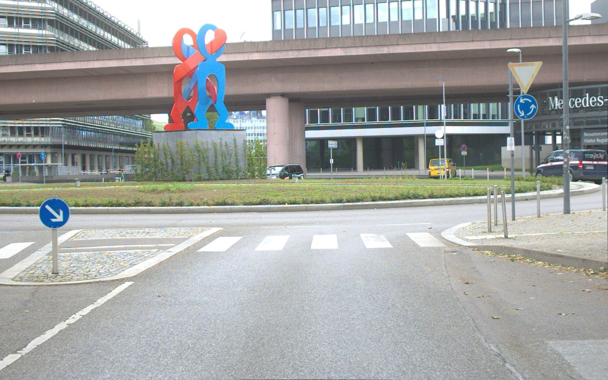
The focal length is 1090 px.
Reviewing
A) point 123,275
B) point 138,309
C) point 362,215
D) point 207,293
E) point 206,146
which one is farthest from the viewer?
point 206,146

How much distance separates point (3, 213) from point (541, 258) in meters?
21.9

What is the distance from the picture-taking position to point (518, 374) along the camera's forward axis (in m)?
7.98

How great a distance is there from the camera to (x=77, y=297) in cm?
1275

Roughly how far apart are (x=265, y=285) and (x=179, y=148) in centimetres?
3686

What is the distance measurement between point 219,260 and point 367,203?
1903 centimetres

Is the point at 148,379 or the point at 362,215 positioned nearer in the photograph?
the point at 148,379

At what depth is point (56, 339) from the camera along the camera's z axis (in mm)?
9539

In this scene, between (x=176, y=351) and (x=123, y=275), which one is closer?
(x=176, y=351)

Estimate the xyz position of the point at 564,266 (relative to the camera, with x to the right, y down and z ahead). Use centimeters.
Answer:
(375, 114, 1554)

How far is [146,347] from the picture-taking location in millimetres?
9144

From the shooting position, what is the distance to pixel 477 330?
10193mm

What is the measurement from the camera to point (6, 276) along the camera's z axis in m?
15.3

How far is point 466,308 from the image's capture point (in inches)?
459

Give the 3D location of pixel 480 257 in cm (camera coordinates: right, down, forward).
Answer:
(291, 116, 1767)

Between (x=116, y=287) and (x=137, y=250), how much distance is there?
571 cm

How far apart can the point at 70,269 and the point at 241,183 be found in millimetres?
30570

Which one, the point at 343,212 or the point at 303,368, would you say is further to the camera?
the point at 343,212

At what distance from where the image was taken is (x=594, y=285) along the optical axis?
43.5 ft

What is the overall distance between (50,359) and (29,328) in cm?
184

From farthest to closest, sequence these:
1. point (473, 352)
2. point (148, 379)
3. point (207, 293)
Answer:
point (207, 293) → point (473, 352) → point (148, 379)

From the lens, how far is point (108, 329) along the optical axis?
10124mm

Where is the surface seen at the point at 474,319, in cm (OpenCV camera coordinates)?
(172, 132, 1084)
